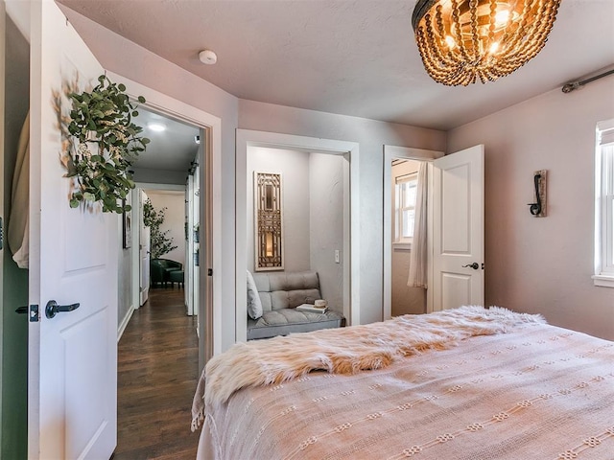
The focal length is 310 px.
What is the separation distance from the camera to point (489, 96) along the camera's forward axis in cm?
256

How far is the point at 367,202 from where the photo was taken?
310 centimetres

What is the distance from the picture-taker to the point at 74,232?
52.5 inches

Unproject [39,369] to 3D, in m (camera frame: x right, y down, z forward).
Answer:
(-0.94, 0.49, 1.08)

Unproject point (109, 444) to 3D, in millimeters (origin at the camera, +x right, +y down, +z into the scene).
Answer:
(-1094, 1190, 1696)

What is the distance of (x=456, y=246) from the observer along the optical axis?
120 inches

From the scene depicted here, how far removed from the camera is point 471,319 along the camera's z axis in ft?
5.62

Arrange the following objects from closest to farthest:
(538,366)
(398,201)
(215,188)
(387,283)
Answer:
(538,366), (215,188), (387,283), (398,201)

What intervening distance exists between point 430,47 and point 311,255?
2960 millimetres

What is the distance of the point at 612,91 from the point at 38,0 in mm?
3240

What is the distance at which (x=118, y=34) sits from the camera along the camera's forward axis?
5.75 feet

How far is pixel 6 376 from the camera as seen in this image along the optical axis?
1.23 meters

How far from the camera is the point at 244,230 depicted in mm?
2625

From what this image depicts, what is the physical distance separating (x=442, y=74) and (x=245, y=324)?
2267 mm

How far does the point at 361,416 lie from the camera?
32.0 inches

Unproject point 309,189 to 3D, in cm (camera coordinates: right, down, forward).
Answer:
(3, -53, 400)

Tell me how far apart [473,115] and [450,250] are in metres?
1.35

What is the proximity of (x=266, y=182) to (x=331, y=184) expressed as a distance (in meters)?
0.85

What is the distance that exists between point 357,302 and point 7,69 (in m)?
2.83

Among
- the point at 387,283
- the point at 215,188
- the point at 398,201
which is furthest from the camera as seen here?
the point at 398,201

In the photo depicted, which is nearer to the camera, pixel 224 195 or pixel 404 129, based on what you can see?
pixel 224 195

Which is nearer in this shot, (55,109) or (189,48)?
(55,109)
